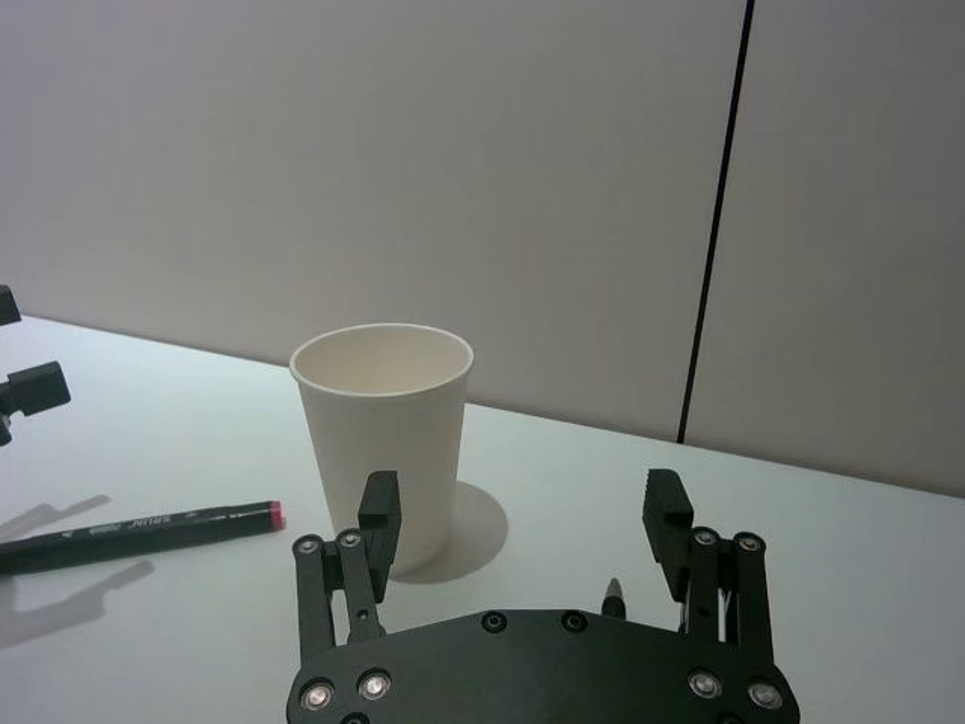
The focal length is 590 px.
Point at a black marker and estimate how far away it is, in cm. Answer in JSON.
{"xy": [142, 536], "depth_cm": 31.6}
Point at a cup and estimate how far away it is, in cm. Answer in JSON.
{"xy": [397, 423], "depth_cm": 26.1}
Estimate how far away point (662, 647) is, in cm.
11.1
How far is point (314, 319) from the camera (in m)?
0.52
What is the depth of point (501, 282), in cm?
44.5
